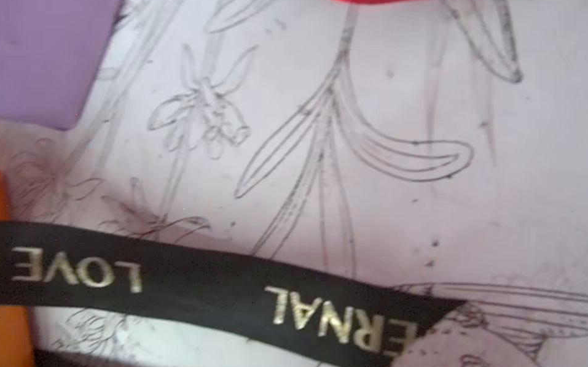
Estimate the distance from the camera to the black ribbon at (93, 267). (Unit: cm) -> I'd estimate 13.0 centimetres.
I need to know which is nearer the camera, the spot at pixel (303, 142) or the spot at pixel (559, 286). -> The spot at pixel (559, 286) is closer.
What's the camera's distance to the spot at pixel (413, 2) (cm)? -> About 11.9 centimetres from the camera.
